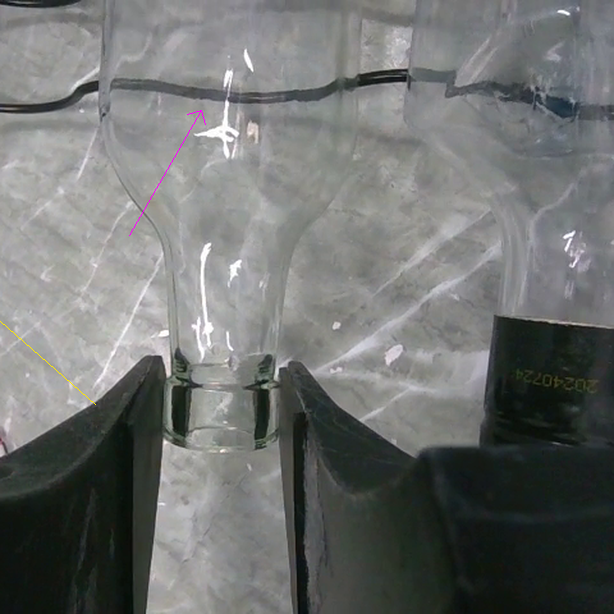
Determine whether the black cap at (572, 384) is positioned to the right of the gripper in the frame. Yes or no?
Yes.

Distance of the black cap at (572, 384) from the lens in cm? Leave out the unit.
11.1

